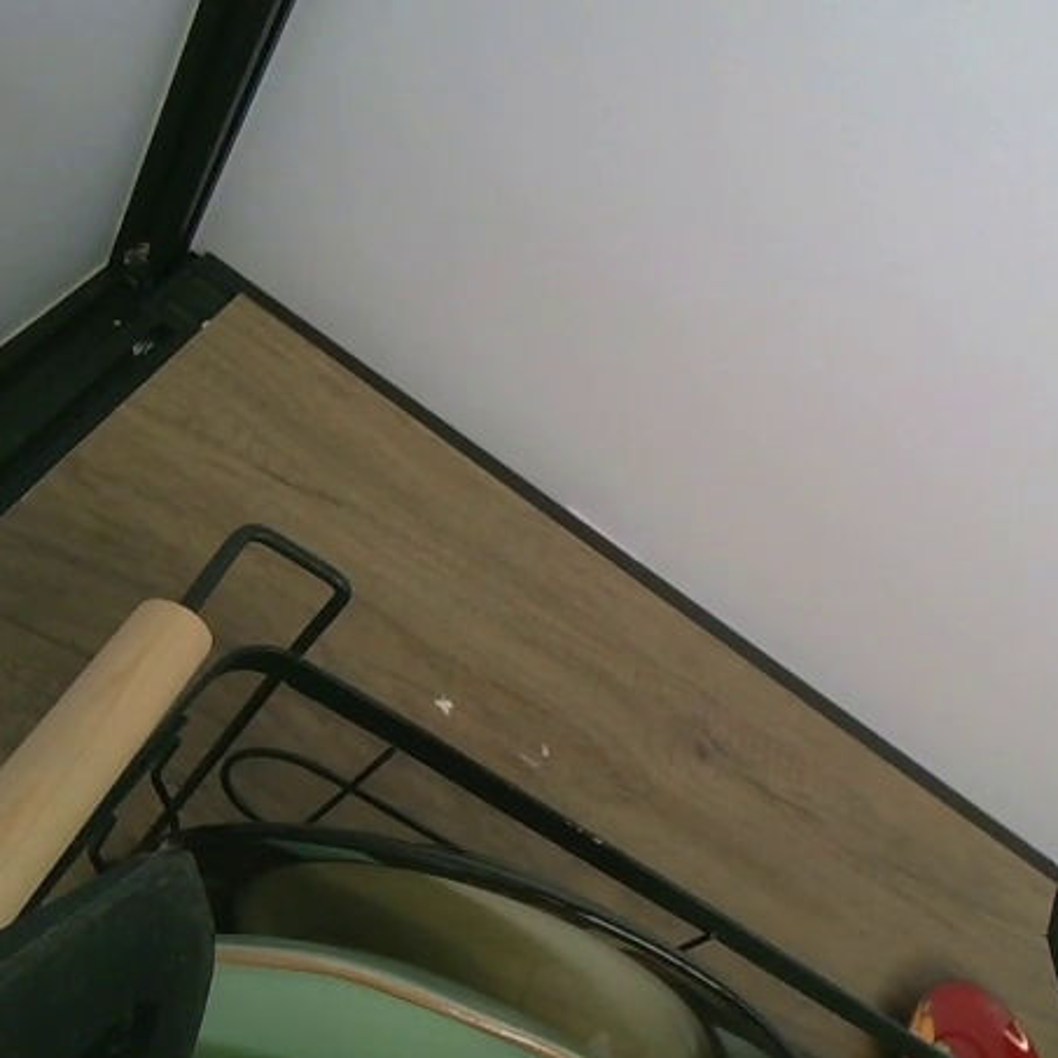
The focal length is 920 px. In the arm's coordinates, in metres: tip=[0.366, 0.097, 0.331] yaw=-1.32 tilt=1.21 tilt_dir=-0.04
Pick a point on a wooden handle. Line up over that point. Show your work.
Wooden handle: at (5, 841)
Spot straight below the gripper: below the picture
Offset right in the picture: about -0.052 m
Offset up in the picture: about 0.031 m
Picture right, in the arm's axes = (cos(yaw), sin(yaw)) = (cos(-1.32), sin(-1.32)) = (0.248, -0.969)
Picture up, in the arm's axes = (-sin(yaw), cos(yaw)) = (0.969, 0.248)
Move = offset right * picture right + offset up * picture up = -0.052 * (0.248, -0.969) + 0.031 * (0.969, 0.248) = (0.017, 0.058) m
Goal = tip + move = (0.366, 0.097) + (0.017, 0.058) = (0.383, 0.155) m
Length of the move = sqrt(0.017^2 + 0.058^2) = 0.060 m
Lined up already (within 0.02 m)? 0.060 >= 0.02, so no
